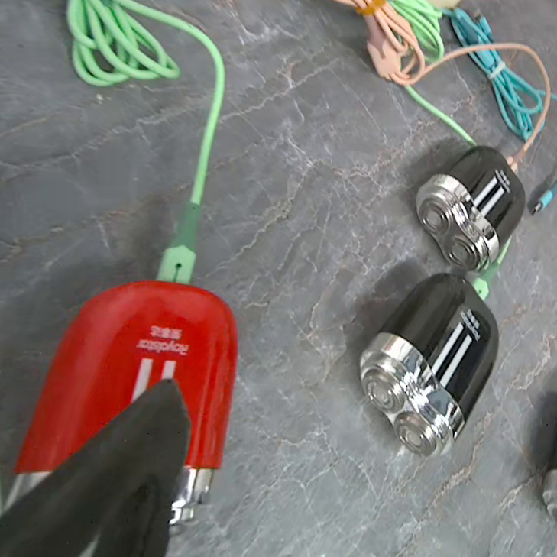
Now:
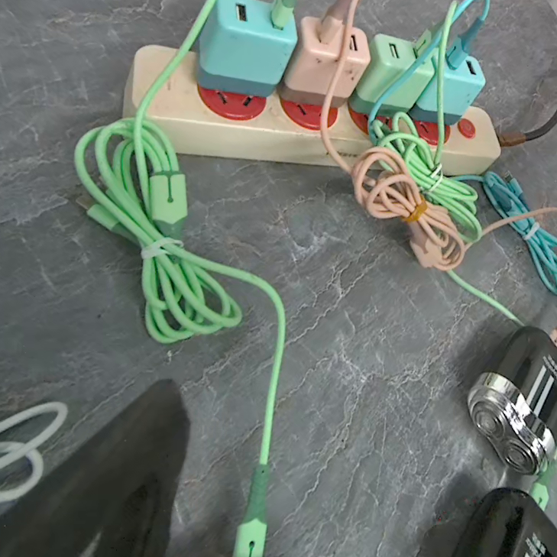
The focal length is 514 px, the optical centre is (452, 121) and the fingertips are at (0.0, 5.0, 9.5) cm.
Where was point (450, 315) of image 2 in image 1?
[405, 128]
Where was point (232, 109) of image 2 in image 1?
out of view
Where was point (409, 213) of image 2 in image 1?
[365, 5]
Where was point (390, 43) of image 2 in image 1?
out of view
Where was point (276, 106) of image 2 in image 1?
out of view
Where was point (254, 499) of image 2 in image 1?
[183, 230]
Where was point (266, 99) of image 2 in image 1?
out of view
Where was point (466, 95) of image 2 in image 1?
out of view
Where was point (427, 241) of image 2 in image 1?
[385, 42]
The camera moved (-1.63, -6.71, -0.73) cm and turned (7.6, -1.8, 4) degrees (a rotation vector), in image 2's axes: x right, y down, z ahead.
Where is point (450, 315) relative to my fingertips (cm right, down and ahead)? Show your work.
Same point in image 1: (405, 128)
Lens distortion: small, but non-square pixels can throw off triangulation
Estimated depth: about 32.8 cm
Right of the camera: about -0.2 cm
Down from the camera: about 11.6 cm
Offset = (right, down, depth) - fingertips = (-0.2, 11.6, 32.8) - (0.0, 5.0, 9.5) = (-0.2, 6.6, 23.3) cm
Is that point where the fingertips would close? no
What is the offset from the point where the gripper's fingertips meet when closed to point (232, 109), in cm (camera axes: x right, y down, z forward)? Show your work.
Same point in image 1: out of view, so can't triangulate
Estimated depth: about 28.1 cm
Right of the camera = (x - centre x) * depth / focal length = (232 - 452) * 28.1 / 514 = -12.0 cm
Down from the camera = (y - centre y) * depth / focal length = (109 - 121) * 28.1 / 514 = -0.7 cm
Offset = (right, down, depth) - fingertips = (-12.0, -0.7, 28.1) - (0.0, 5.0, 9.5) = (-12.0, -5.7, 18.6) cm
Is that point where the fingertips would close? no
